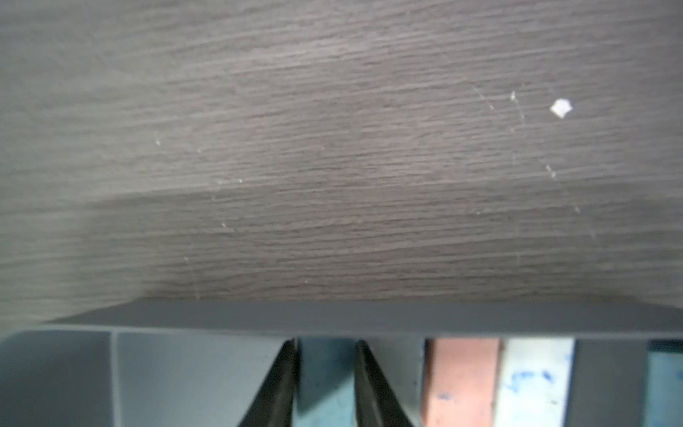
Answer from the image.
Operator: How far are the fingers' ends from the blue eraser at [324, 381], in metres? Tell me briefly.
Robot: Distance from the claw tips to the blue eraser at [324, 381] is estimated at 0.013 m.
